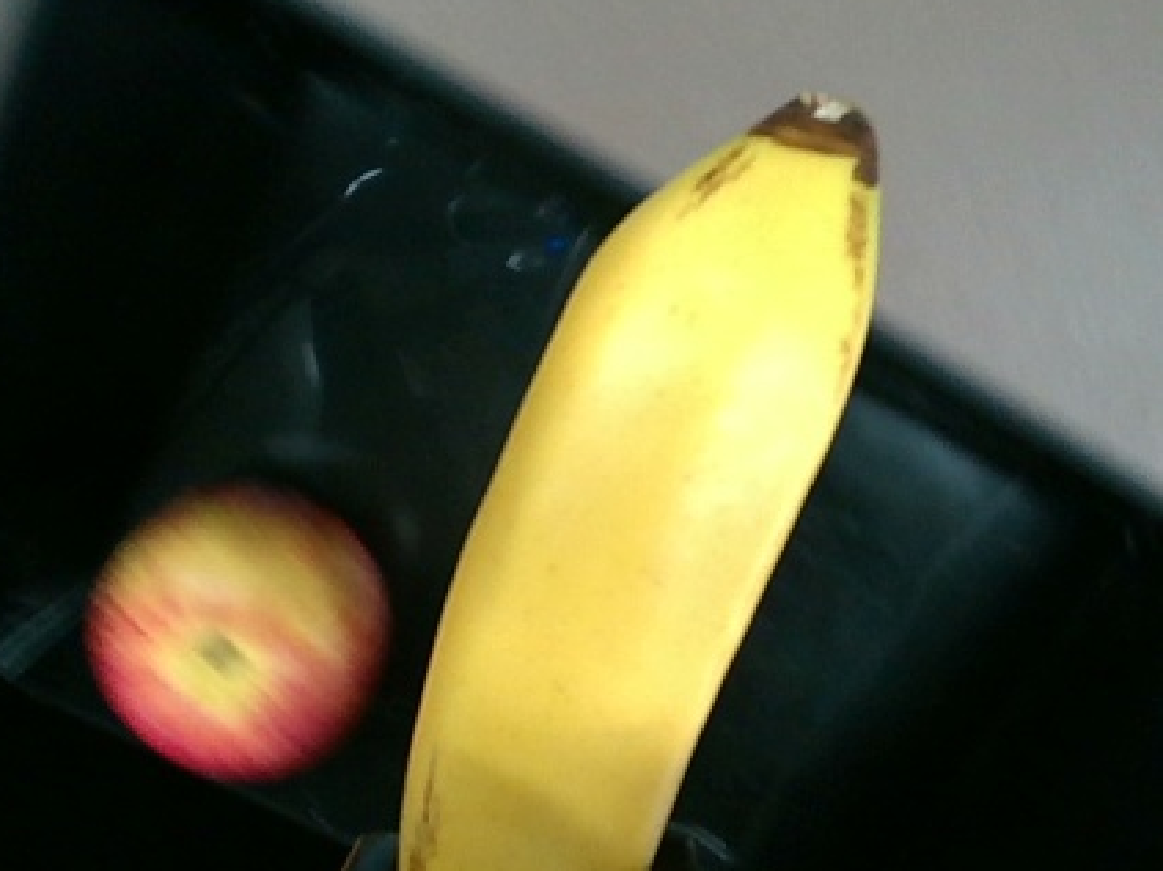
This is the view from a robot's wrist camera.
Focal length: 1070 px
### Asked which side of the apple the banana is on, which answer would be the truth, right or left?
Right.

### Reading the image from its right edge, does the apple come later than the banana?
Yes.

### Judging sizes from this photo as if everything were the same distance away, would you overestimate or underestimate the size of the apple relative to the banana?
Underestimate.

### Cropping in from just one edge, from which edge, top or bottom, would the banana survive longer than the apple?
Bottom.

